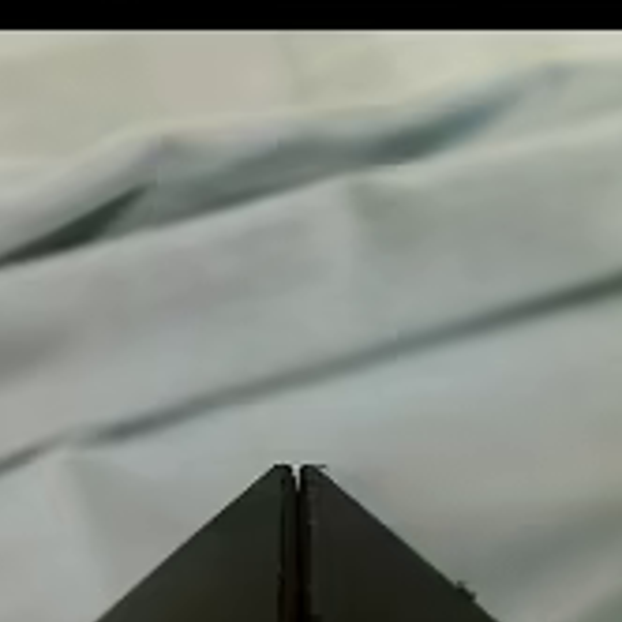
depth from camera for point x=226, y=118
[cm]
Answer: About 26.7 centimeters from the camera.
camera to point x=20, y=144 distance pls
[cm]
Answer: Roughly 24.0 centimeters from the viewpoint.
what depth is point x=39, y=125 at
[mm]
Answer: The depth is 243 millimeters.
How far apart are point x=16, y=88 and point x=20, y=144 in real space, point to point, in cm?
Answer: Best guess: 1.5 centimeters.
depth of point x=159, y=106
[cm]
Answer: That's 26.0 centimeters.
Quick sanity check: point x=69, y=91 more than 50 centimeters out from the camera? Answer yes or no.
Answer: no
